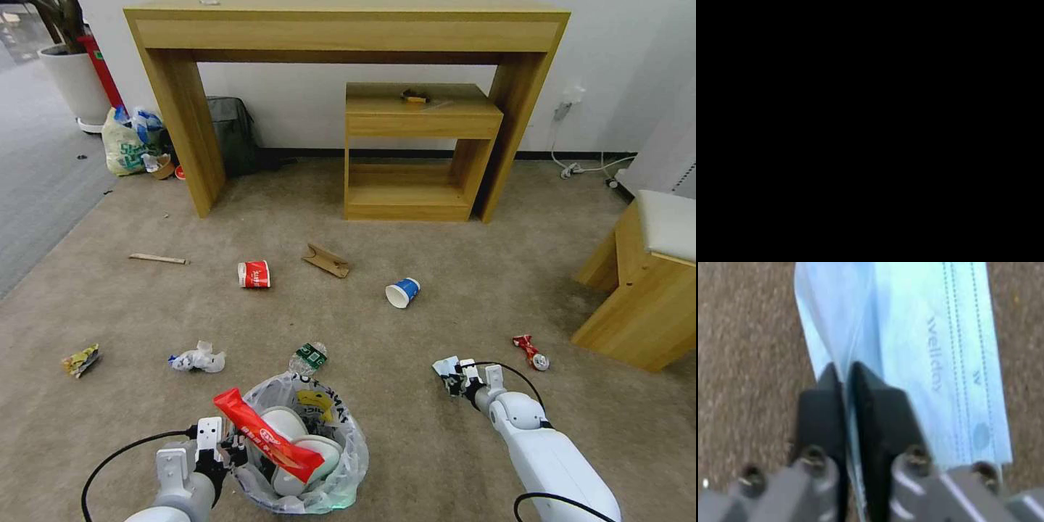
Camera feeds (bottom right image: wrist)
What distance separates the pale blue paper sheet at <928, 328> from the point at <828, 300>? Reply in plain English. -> Roughly 5.0 centimeters.
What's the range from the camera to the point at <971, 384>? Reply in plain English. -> Depth: 15.1 centimeters.
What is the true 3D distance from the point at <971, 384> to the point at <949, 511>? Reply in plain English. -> It's about 7.8 centimeters.
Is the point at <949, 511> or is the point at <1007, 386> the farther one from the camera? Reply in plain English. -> The point at <1007, 386> is the more distant one.
